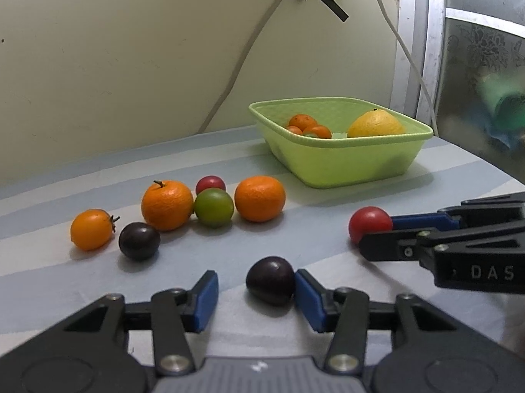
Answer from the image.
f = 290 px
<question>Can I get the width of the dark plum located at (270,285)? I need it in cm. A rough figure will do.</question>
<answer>Approximately 3 cm.</answer>
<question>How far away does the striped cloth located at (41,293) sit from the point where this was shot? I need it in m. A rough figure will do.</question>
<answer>It's roughly 0.16 m from the lens.</answer>
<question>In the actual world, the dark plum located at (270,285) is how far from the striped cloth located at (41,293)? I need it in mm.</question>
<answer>roughly 164 mm</answer>
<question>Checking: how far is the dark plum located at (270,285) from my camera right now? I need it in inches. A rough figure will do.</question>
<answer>It's roughly 6 in from the lens.</answer>
